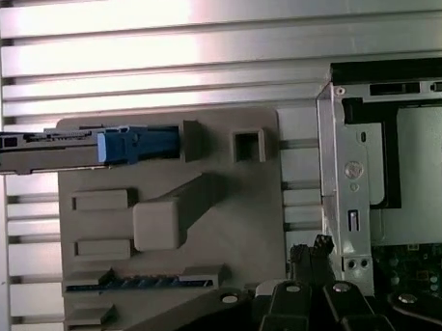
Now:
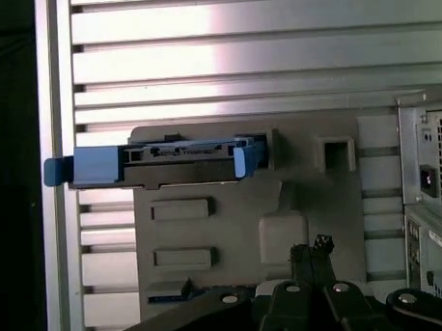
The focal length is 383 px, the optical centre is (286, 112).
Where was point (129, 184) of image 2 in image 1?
[4, 170]
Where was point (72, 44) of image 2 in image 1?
[1, 38]
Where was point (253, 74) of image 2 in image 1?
[176, 67]
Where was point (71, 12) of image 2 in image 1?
[0, 6]
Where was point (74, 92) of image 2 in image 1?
[3, 84]
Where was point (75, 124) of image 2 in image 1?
[4, 116]
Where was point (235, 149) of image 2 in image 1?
[99, 134]
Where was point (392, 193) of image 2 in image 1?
[314, 185]
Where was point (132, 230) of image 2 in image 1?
[57, 220]
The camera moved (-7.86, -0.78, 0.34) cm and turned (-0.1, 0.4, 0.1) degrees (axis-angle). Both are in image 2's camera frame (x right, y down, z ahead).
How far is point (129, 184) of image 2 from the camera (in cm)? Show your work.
Match in image 1: (4, 170)
Lens distortion: too large to triangulate
Estimated depth ~ 21.7 cm
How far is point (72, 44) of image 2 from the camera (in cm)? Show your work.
Match in image 1: (1, 38)
Lens distortion: too large to triangulate
Estimated depth ~ 38.0 cm
